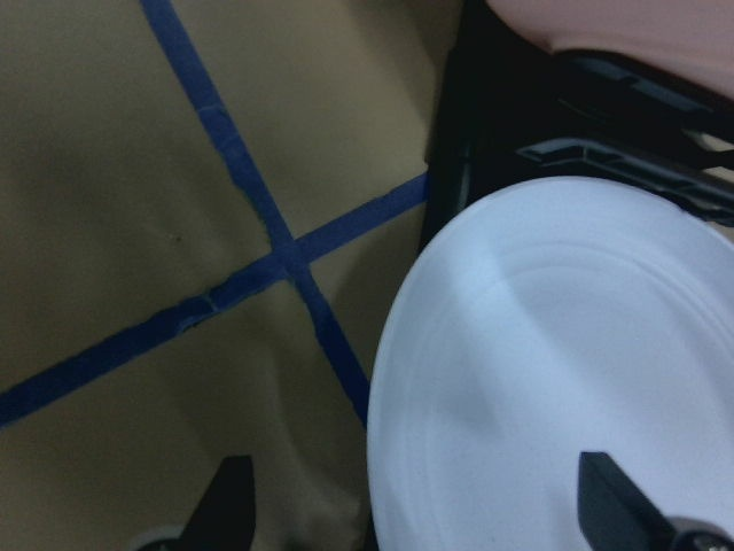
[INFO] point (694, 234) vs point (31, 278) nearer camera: point (31, 278)
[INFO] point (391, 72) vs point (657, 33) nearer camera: point (657, 33)
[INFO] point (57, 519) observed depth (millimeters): 167
